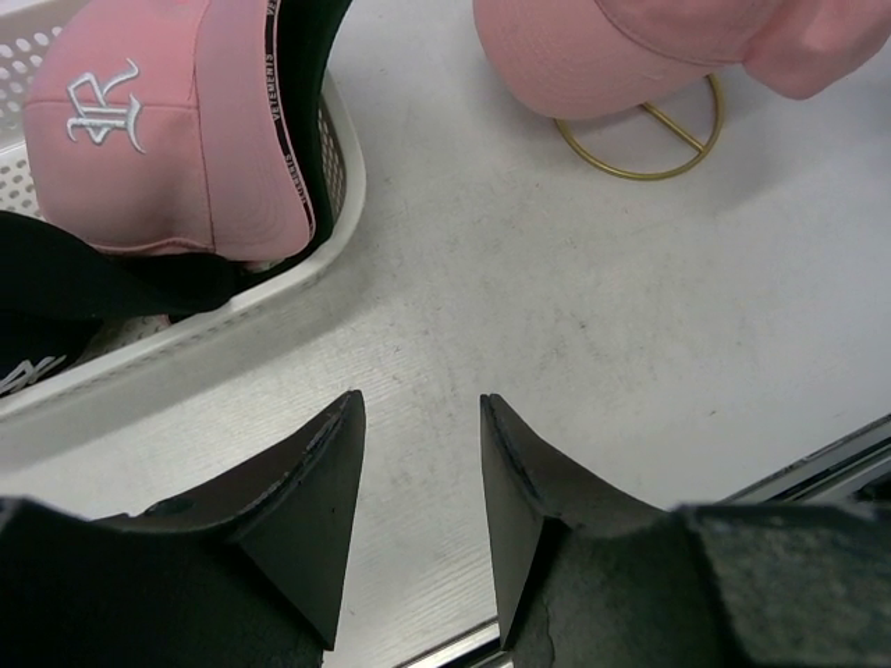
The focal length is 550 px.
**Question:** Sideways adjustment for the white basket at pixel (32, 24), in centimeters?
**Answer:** Left: 26.0 centimeters

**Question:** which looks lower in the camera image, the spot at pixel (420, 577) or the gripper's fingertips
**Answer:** The spot at pixel (420, 577)

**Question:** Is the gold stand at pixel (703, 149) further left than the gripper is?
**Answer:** No

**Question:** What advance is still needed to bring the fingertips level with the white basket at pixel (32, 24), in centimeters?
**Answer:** 28.8 centimeters

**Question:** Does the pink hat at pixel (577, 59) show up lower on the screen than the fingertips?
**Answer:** No

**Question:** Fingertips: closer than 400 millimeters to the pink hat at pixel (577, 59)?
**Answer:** Yes

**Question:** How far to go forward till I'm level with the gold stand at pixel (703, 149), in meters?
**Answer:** 0.319 meters

